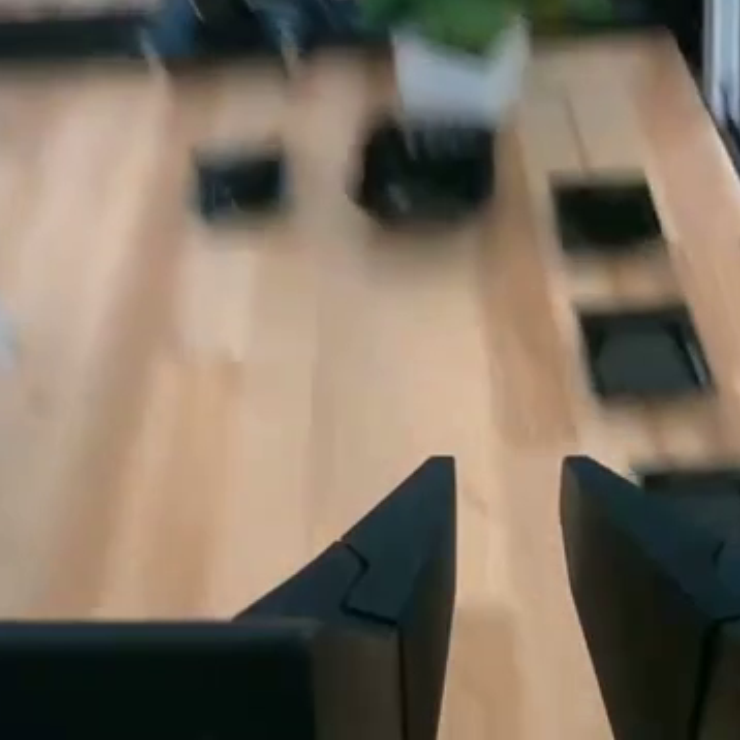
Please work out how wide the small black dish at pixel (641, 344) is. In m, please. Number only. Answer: 0.064
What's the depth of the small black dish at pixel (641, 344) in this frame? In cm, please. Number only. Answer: 36.4
